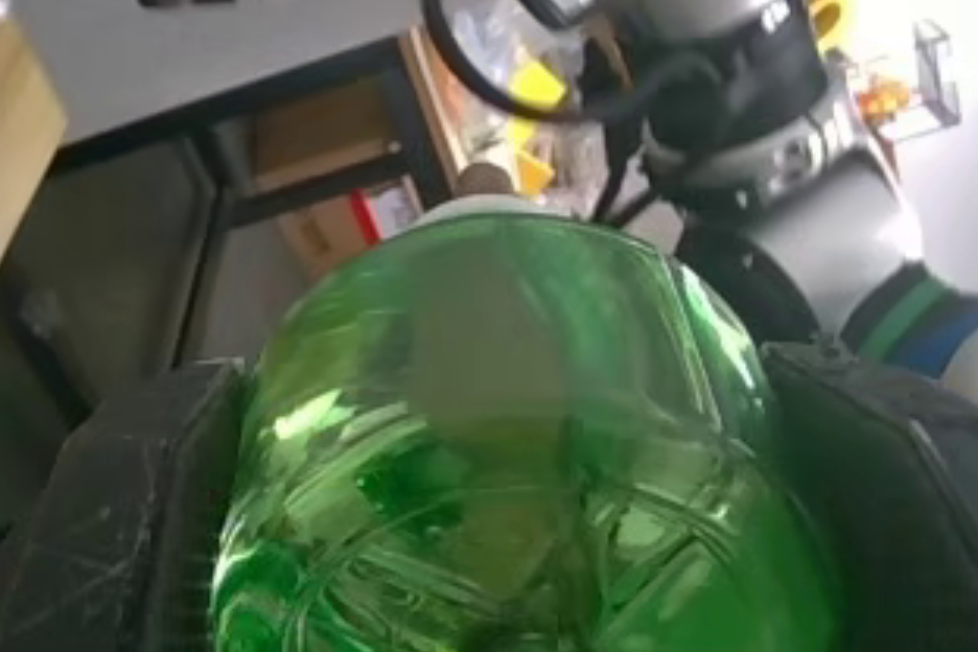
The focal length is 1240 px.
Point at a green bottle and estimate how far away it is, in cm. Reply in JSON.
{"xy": [521, 594], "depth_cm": 8.5}
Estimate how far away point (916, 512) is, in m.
0.071
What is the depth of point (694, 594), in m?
0.083
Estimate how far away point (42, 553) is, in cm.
7.0
